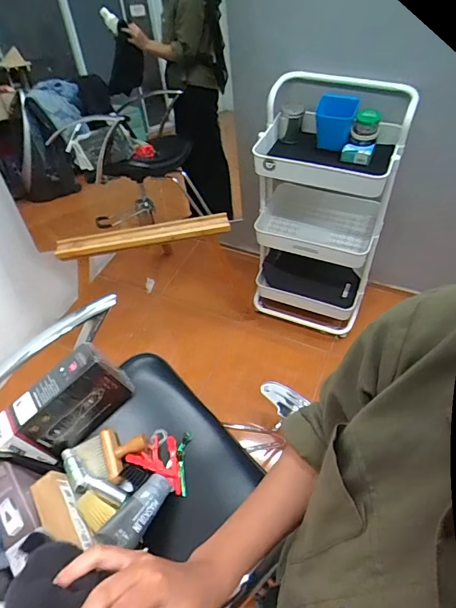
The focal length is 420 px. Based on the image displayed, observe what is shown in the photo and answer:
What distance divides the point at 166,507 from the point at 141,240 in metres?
0.918

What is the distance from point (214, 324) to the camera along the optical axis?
1.894m

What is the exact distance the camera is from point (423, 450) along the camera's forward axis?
0.873 ft

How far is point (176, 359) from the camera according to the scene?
78.04 inches

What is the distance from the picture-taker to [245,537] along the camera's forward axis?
39.4 centimetres

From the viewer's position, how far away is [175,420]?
0.959m

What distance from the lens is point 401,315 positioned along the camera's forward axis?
30.1 cm

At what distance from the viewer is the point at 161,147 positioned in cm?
216.7

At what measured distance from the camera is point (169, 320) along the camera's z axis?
6.404 feet

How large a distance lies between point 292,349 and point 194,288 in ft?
1.855

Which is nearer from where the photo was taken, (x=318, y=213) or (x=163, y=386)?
(x=163, y=386)

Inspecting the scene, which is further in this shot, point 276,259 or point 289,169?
point 276,259

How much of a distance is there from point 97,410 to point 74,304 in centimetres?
115.6

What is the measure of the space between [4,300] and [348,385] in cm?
169.9

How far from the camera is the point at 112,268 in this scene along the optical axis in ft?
6.972

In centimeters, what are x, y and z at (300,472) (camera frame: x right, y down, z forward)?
(7.4, 17.3, 42.8)

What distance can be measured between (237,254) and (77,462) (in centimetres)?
144.6

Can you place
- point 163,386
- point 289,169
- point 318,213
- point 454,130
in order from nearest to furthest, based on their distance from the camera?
point 163,386
point 289,169
point 454,130
point 318,213

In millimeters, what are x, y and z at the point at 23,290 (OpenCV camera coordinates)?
(-864, -58, 1756)

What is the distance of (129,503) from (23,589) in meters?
0.536

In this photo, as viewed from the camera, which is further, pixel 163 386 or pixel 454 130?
pixel 454 130

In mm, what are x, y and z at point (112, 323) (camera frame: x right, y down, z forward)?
(-533, 91, 1907)

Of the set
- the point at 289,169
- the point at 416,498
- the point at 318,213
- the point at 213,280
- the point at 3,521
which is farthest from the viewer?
the point at 213,280
